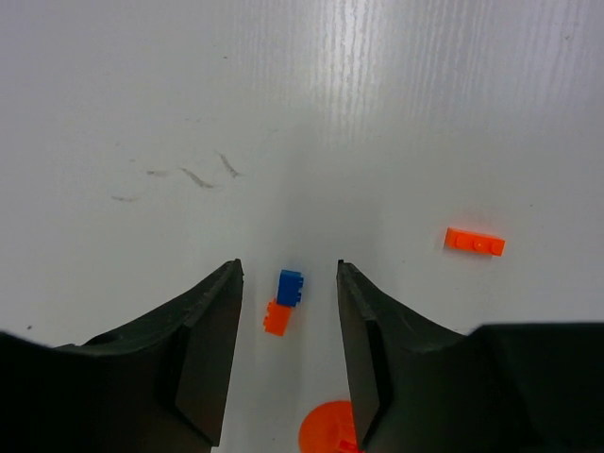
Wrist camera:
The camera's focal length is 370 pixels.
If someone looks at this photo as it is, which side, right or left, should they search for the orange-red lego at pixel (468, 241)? right
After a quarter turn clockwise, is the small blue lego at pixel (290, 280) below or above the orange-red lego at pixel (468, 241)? above
